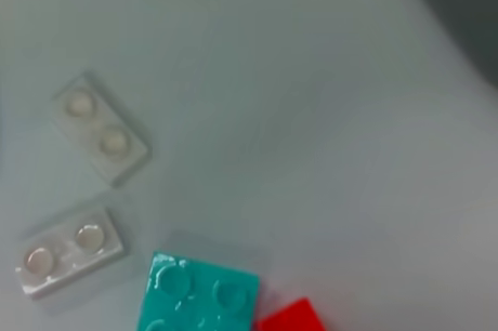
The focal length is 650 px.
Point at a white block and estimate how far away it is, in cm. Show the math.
Position in the image: (80, 245)
Edge pixels: (18, 275), (114, 227)
Size in the image = √((114 − 18)² + (275 − 227)²) = 107 px
Actual size ≈ 3.0 cm
Depth = focal length × actual size / size in the image = 650 × 3.0 / 107 = 18.2 cm
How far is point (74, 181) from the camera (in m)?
0.20
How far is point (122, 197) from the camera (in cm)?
19.8
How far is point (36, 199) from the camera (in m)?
0.20
